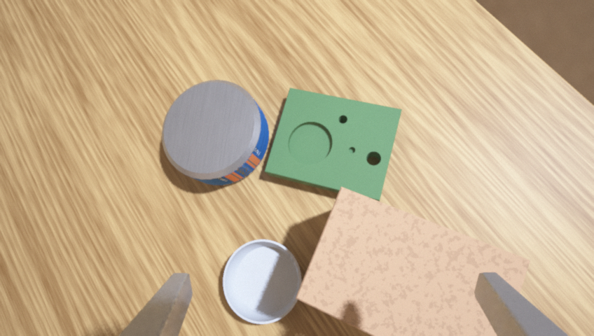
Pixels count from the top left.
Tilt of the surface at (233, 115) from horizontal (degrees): 0
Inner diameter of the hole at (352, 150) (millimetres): 5
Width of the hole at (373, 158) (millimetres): 11
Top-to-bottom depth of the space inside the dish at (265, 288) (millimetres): 14
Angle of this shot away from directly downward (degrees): 16
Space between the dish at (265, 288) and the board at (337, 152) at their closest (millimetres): 51
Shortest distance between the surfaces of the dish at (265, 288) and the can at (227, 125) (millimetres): 53
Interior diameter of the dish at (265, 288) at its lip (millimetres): 58
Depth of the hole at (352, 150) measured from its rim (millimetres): 4
